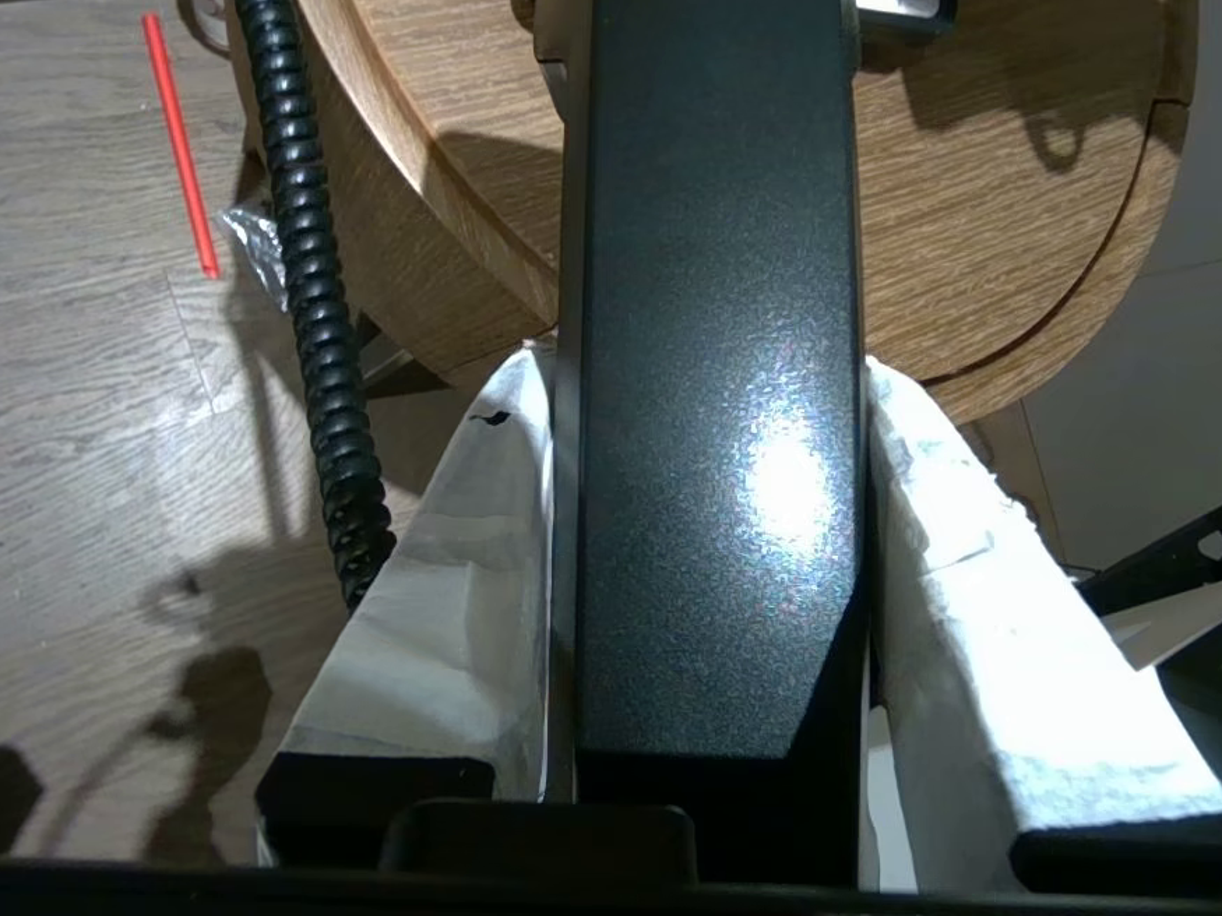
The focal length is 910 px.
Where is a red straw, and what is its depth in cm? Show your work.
Location: (151, 20)
Endpoints: (149, 14), (212, 278)
Size in pixels = √((212 − 149)² + (278 − 14)²) = 271 px
Real size ≈ 23.9 cm
Distance from the camera = focal length × real size ÷ size in pixels = 910 × 23.9 ÷ 271 = 80.3 cm
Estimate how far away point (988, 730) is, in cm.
6.5
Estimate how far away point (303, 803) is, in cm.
6.2
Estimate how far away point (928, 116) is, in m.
0.359
